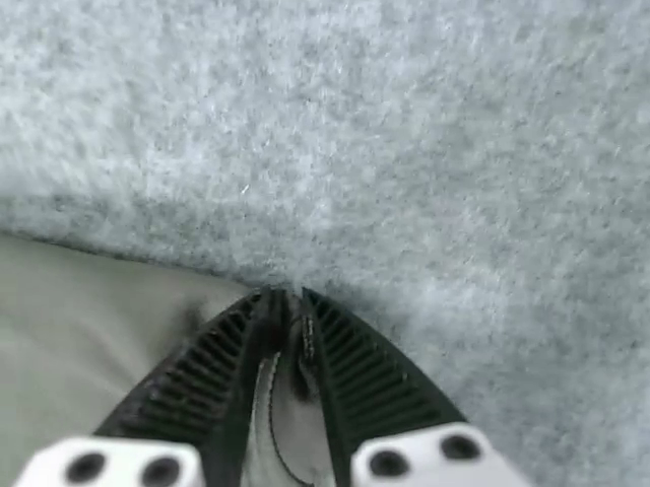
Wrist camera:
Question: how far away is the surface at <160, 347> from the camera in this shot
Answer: About 14 centimetres from the camera.

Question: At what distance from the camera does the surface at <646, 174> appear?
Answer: 13 centimetres.

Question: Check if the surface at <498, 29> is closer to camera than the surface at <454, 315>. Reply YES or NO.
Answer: YES

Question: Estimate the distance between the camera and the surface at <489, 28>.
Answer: Depth: 12 centimetres.

